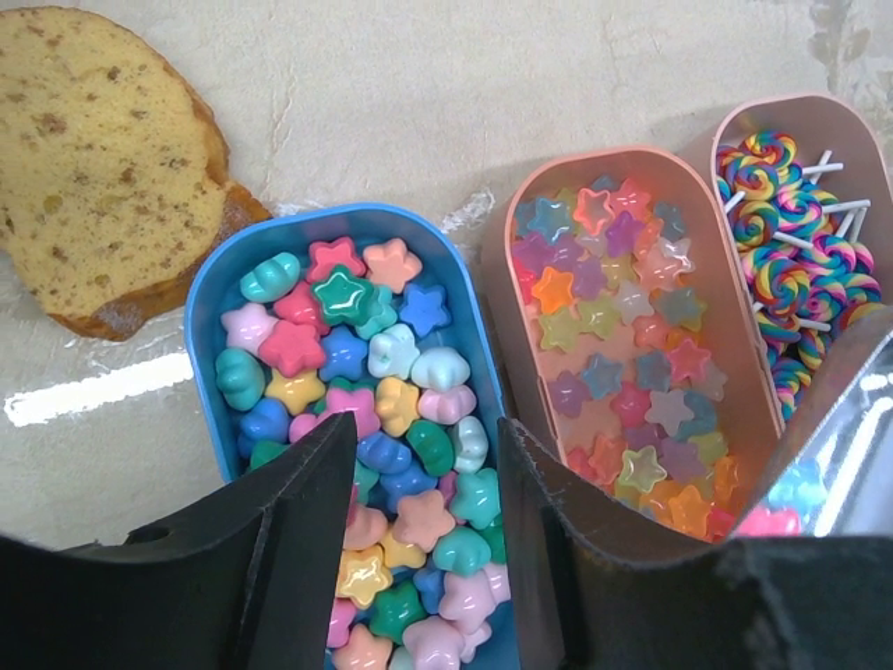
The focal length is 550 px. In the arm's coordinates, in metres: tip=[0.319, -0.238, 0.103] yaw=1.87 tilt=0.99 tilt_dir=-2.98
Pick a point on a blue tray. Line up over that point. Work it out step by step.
Blue tray: at (335, 214)
Spot straight below the gripper: (395, 423)
Error right in the picture ≈ -0.025 m
Error up in the picture ≈ 0.074 m
Picture right, in the arm's axes = (cos(yaw), sin(yaw)) = (cos(1.87), sin(1.87)) = (-0.295, 0.956)
Picture up, in the arm's axes = (-sin(yaw), cos(yaw)) = (-0.956, -0.295)
Move = error right · picture right + error up · picture up = -0.025 · (-0.295, 0.956) + 0.074 · (-0.956, -0.295) = (-0.063, -0.046) m
Target = tip + move = (0.319, -0.238) + (-0.063, -0.046) = (0.256, -0.284) m
Distance to move = √((-0.063)² + (-0.046)²) = 0.078 m
Lined up before the move (within 0.02 m)? 0.078 ≥ 0.02, so no
